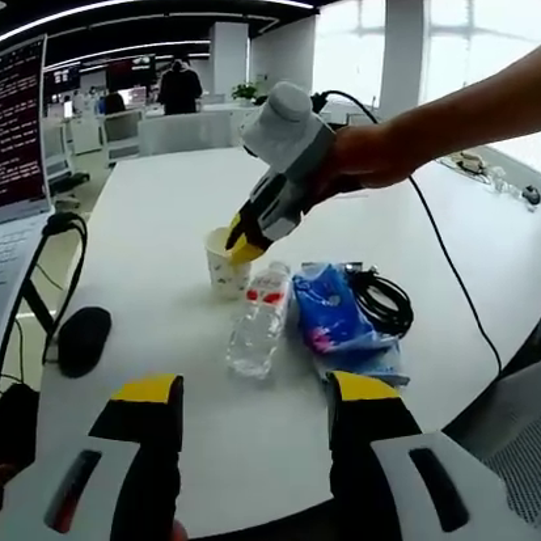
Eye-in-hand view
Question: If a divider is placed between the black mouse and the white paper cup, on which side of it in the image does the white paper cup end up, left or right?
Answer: right

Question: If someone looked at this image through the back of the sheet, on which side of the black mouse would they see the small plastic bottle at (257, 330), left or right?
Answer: left

